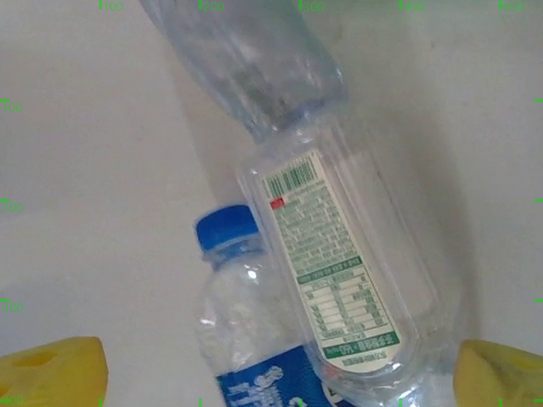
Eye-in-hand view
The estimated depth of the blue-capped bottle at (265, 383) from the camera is 0.181 m.
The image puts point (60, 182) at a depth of 0.333 m.
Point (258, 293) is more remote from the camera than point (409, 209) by 0.059 m.
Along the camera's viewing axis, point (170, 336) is 0.287 m out.
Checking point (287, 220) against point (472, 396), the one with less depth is point (472, 396).
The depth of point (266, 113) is 0.177 m.
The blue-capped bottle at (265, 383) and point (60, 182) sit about 0.232 m from each other.
